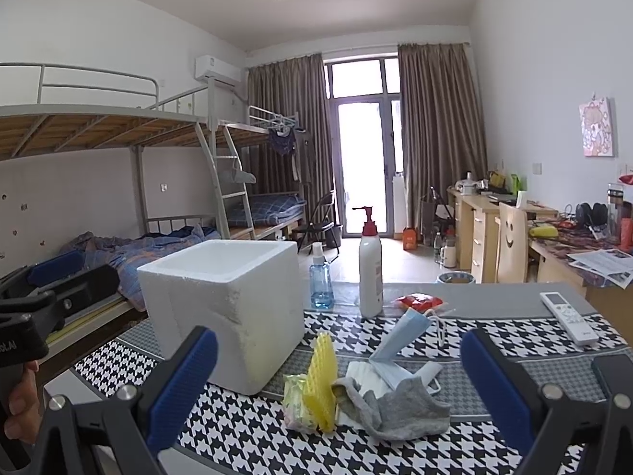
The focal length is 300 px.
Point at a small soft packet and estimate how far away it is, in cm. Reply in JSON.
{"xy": [295, 398], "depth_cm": 29.3}
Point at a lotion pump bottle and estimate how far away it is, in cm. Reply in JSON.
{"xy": [370, 273], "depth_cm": 50.5}
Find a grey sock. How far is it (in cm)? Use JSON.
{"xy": [396, 408], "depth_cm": 27.0}
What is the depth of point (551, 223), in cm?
116.4
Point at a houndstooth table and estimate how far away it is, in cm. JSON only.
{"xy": [386, 470], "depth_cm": 21.6}
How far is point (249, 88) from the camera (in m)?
3.96
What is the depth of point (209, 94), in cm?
197.5
